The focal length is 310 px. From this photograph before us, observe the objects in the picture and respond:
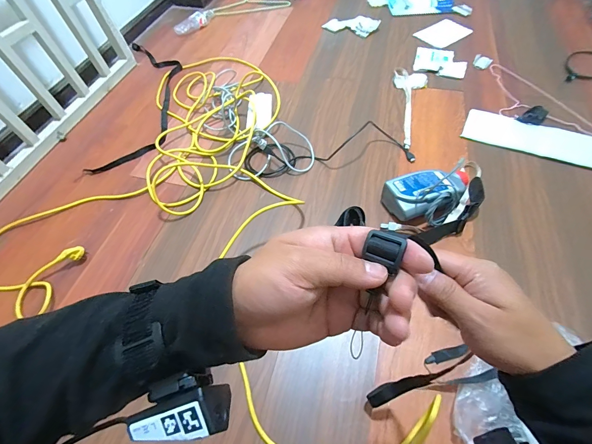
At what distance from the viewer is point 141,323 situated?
0.21 metres

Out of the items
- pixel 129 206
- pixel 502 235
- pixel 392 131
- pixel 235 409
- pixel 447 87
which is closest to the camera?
pixel 235 409

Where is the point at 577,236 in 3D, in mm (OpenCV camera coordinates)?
(653, 33, 717)

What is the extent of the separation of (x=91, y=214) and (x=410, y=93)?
3.419 feet

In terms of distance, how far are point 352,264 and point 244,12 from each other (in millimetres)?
1641

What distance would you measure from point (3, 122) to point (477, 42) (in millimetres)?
1609

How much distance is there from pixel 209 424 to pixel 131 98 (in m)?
1.18

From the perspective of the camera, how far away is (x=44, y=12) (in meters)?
0.96

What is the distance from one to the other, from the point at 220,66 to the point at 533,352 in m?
1.26

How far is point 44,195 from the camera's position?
84.7 centimetres

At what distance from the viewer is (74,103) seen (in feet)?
3.37

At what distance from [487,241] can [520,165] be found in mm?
309

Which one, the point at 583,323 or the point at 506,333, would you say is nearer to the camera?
the point at 506,333

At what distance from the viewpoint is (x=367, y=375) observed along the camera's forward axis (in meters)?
0.58

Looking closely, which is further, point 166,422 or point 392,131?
point 392,131

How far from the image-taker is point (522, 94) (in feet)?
3.39

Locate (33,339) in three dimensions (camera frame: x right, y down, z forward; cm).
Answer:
(-17.4, 7.8, 20.5)

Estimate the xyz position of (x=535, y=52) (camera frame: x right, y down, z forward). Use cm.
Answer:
(90.1, -63.7, 116.2)

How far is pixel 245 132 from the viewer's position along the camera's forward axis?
0.92 meters

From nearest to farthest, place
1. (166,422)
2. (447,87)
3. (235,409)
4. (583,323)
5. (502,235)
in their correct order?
1. (166,422)
2. (235,409)
3. (583,323)
4. (502,235)
5. (447,87)

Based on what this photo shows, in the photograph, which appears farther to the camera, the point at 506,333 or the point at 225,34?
the point at 225,34

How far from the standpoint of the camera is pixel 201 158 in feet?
3.03

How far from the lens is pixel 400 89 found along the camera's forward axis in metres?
1.07
